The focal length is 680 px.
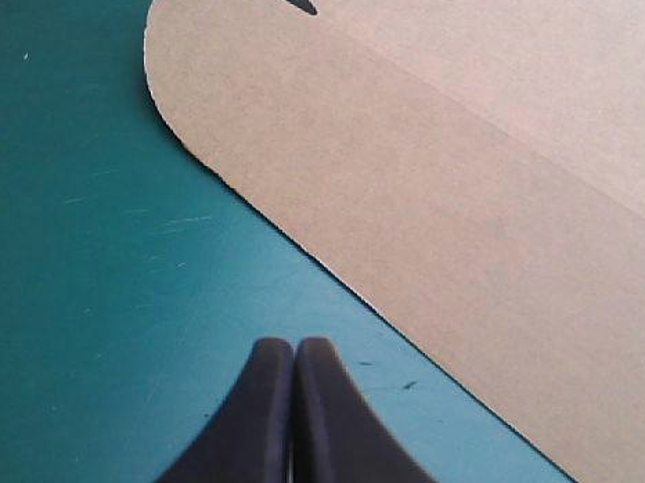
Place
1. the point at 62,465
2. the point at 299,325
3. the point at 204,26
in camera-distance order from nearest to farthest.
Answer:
the point at 62,465 < the point at 299,325 < the point at 204,26

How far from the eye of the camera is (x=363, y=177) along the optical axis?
0.337m

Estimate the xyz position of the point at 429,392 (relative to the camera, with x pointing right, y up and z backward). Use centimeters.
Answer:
(4.2, -5.9, -27.5)

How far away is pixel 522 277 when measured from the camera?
310 millimetres

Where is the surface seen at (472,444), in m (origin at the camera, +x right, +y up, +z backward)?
(0.056, -0.076, -0.265)

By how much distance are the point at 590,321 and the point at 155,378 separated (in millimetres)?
179

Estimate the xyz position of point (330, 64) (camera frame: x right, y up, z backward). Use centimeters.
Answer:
(0.4, 9.7, -37.2)

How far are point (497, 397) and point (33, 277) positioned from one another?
199 millimetres

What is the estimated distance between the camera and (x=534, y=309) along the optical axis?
0.301 metres

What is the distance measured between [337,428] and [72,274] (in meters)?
0.234

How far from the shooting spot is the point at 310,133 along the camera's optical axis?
1.157 feet

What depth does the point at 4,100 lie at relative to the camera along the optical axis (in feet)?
1.177

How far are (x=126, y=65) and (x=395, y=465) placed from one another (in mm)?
346

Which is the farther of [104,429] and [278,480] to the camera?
[104,429]

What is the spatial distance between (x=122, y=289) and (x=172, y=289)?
0.021m

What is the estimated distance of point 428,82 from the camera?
1.184ft

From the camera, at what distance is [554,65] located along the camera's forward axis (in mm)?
334

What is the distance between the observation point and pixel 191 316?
0.287 meters

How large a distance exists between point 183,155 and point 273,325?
10.6 cm

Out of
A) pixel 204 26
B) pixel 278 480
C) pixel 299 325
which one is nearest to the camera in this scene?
pixel 278 480

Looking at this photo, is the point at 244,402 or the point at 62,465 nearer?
the point at 244,402

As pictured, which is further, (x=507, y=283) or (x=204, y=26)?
(x=204, y=26)

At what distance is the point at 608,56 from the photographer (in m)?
0.329
